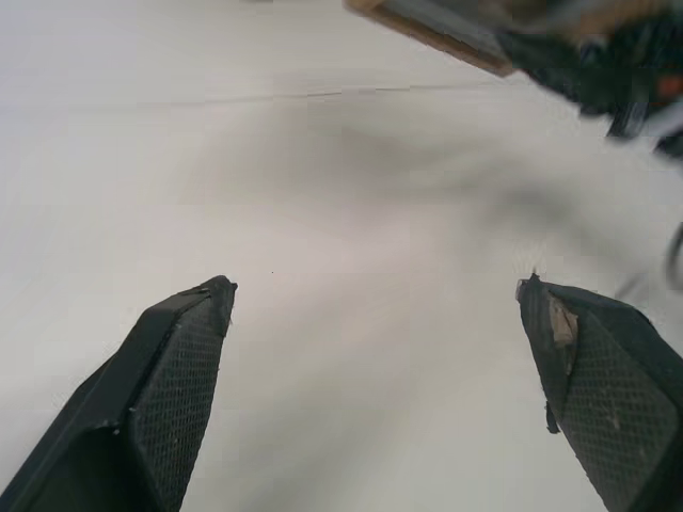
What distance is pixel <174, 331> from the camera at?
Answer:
0.070 m from the camera.
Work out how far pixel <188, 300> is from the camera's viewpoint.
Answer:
Depth: 0.082 m.
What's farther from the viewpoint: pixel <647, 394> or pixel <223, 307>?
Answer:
Pixel <223, 307> is further.
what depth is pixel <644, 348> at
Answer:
Somewhere near 0.065 m.
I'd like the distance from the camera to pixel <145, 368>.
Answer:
Its depth is about 0.062 m.
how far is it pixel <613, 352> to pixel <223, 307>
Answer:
Somewhere around 0.077 m.
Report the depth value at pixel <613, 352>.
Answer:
Depth: 0.067 m.
